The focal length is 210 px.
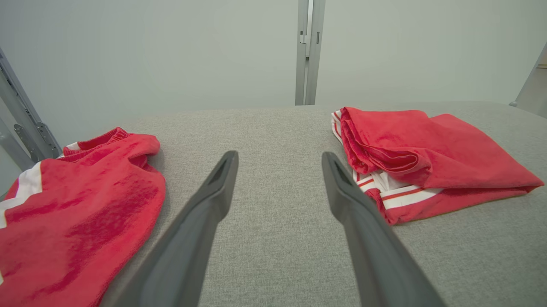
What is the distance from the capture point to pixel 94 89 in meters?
0.723

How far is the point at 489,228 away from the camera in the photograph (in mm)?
208

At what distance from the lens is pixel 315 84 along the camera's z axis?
775 mm

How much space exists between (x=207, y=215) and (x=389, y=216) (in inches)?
7.80

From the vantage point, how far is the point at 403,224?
21.3 centimetres

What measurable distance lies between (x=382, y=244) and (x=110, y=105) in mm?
968

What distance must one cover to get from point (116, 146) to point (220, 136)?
14.8cm

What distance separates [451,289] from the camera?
0.555 feet

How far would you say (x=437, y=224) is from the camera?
0.698 feet

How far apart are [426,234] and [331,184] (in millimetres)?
187

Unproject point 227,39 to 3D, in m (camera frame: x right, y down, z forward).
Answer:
(-0.150, -0.350, 0.680)

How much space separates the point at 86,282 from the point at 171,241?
0.175m

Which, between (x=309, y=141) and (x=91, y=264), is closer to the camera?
(x=91, y=264)

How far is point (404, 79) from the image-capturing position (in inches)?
31.07

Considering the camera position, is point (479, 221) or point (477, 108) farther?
point (477, 108)

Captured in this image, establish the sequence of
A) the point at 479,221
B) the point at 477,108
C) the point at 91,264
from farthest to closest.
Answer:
the point at 477,108, the point at 479,221, the point at 91,264

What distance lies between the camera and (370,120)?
0.301 m

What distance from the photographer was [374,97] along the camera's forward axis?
0.819m

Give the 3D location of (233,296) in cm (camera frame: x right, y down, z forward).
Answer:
(-3.3, 12.5, 16.8)

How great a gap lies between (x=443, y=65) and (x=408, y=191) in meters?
0.825

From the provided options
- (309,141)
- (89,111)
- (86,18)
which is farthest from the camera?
(89,111)

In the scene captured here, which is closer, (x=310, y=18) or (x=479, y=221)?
(x=479, y=221)

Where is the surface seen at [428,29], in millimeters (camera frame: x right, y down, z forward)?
(536, -405, 698)
